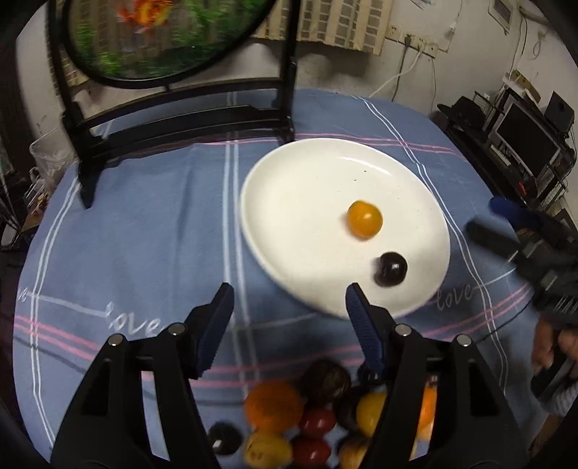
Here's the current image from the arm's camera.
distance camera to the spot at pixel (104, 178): 27.0 centimetres.
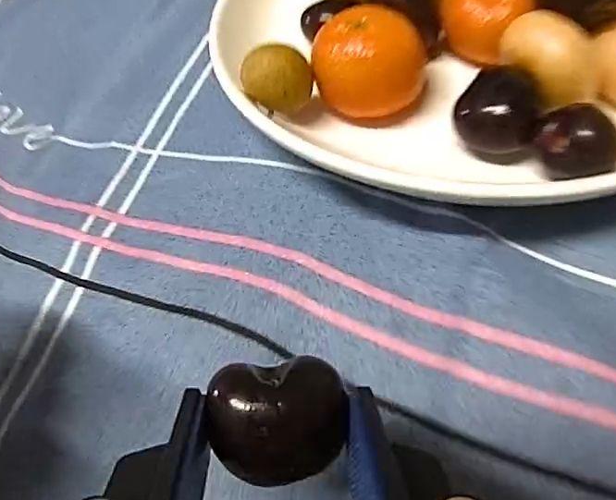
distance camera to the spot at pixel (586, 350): 15.9 centimetres.
